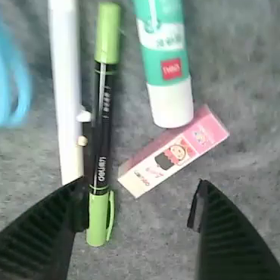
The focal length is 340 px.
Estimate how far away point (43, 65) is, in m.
0.167
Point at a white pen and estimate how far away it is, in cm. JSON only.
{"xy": [66, 75], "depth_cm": 15.9}
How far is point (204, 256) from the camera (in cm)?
9.1
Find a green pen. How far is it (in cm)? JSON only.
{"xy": [100, 128], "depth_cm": 17.1}
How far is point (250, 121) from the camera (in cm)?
17.5
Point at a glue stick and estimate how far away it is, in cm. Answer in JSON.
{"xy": [161, 37], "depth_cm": 14.1}
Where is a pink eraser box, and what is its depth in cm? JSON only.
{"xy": [173, 151], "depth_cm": 17.0}
